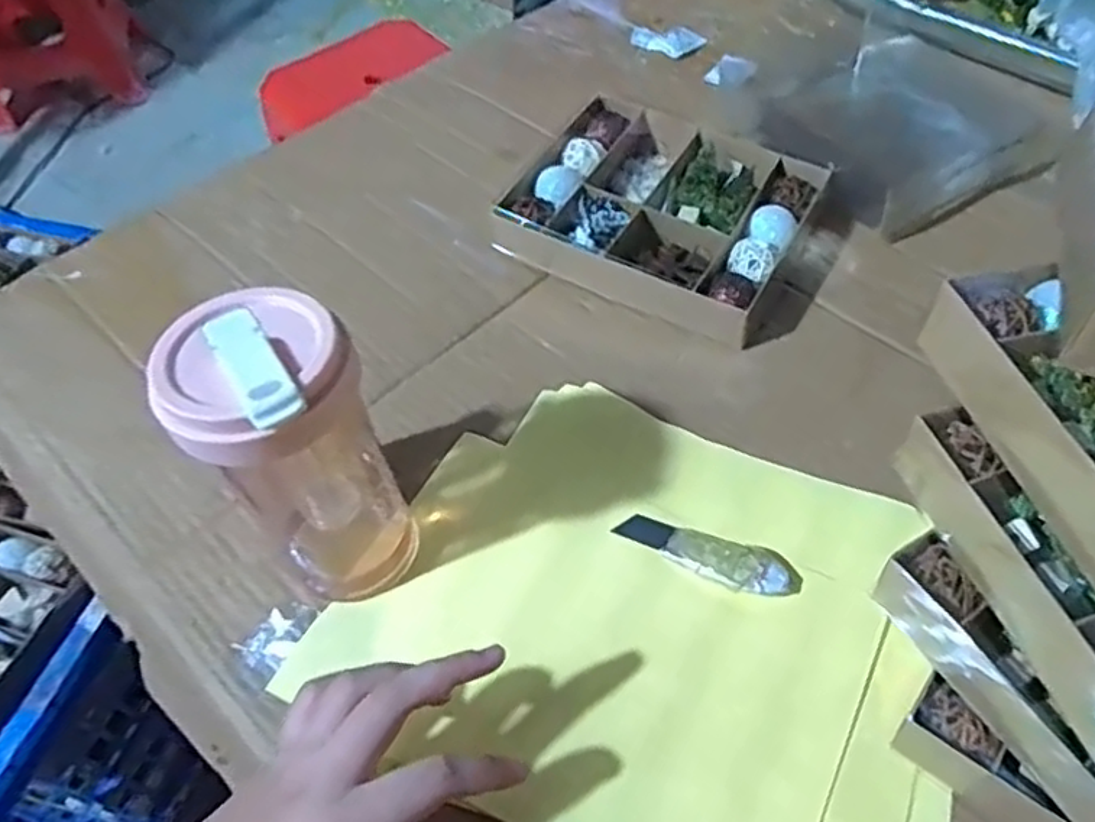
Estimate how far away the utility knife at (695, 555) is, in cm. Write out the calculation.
Edges: (613, 532), (801, 582)
Real span parallel to the image plane ≈ 11.2 cm
Span in the image = √((801 − 613)² + (582 − 532)²) = 195 px
Focal length ≈ 830 px
Distance = focal length × real span / span in the image = 830 × 11.2 / 195 = 47.7 cm
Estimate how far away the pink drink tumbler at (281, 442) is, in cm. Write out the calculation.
Edges: (174, 320), (409, 569)
Real span parallel to the image plane ≈ 17.5 cm
Span in the image = √((409 − 174)² + (569 − 320)²) = 342 px
Distance = focal length × real span / span in the image = 830 × 17.5 / 342 = 42.5 cm
